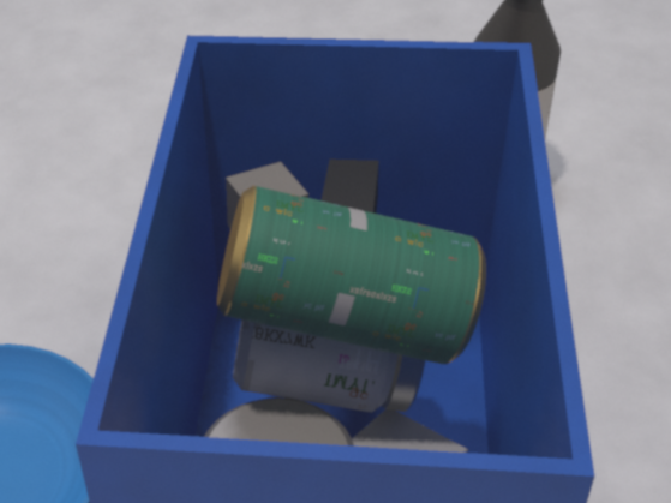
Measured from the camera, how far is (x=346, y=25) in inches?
41.93

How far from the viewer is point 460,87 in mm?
652

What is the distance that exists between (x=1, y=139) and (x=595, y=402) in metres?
0.54

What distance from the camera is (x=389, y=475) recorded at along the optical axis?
0.43 meters

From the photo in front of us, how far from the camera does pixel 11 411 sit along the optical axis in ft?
2.31

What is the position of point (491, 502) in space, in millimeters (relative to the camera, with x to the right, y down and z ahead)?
(61, 99, 434)

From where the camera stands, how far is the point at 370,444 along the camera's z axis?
59.9 cm

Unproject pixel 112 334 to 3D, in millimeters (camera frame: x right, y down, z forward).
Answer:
(-97, 36, 467)

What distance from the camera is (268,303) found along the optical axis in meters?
0.52

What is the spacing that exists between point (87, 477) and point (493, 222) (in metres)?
0.36

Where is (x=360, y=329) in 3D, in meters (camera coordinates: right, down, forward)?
(0.012, 0.038, 0.527)

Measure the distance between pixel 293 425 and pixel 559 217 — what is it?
1.185 ft

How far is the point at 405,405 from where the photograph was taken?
1.961 ft

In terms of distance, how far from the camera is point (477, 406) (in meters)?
0.72

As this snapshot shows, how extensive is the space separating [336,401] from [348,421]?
0.12m

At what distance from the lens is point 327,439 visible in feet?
1.89
